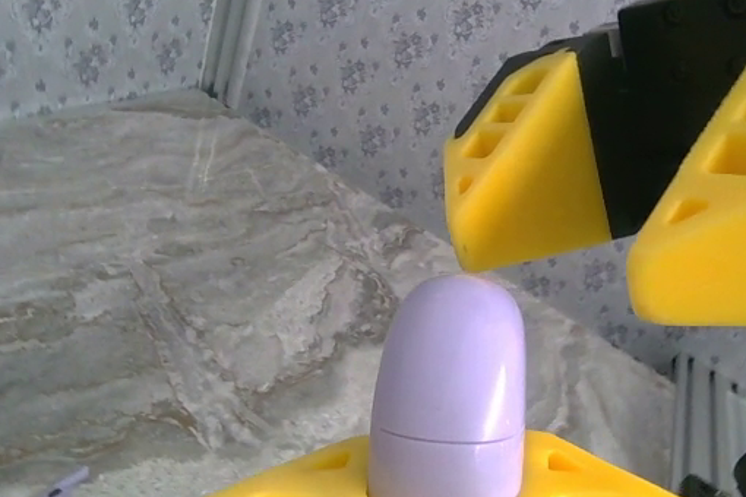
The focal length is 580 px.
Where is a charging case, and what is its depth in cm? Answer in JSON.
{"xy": [449, 402], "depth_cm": 6.7}
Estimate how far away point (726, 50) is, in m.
0.136
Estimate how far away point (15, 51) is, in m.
0.554
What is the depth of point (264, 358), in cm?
44.5
